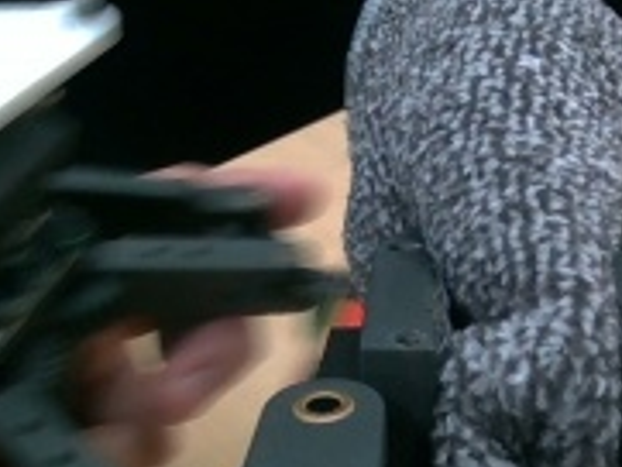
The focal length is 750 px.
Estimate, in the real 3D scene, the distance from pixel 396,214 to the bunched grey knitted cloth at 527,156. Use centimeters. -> Approx. 2.1 centimeters
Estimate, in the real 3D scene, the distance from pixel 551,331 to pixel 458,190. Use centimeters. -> Approx. 2.1 centimeters
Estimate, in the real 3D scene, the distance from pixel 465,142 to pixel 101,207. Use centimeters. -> Approx. 13.5 centimeters
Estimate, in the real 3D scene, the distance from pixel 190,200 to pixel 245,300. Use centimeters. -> Approx. 3.0 centimeters
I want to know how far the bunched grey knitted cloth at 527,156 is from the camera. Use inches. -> Approx. 3.3 inches
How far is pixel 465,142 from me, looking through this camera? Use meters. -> Approx. 0.087 meters
